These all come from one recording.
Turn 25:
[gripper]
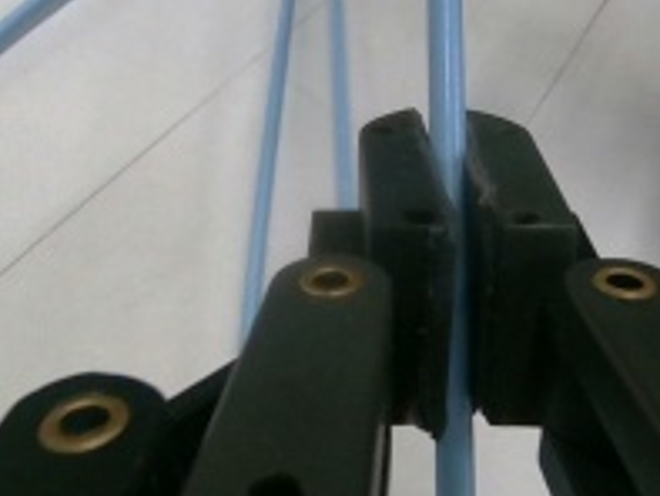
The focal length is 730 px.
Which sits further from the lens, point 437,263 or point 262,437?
point 437,263

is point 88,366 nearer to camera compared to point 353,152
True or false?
true

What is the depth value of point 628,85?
0.312 m

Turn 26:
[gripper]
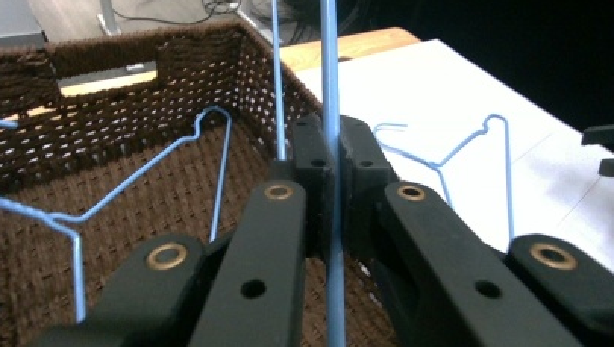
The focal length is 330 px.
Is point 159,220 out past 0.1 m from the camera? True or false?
true

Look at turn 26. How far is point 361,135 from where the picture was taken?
0.104 m

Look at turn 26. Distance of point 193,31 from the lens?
0.304 m

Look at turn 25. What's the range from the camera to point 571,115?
0.290 m

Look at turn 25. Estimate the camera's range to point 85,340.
0.188 m

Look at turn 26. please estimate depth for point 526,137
0.536 m

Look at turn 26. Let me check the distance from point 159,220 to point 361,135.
0.248 m

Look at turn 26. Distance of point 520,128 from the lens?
0.551 m

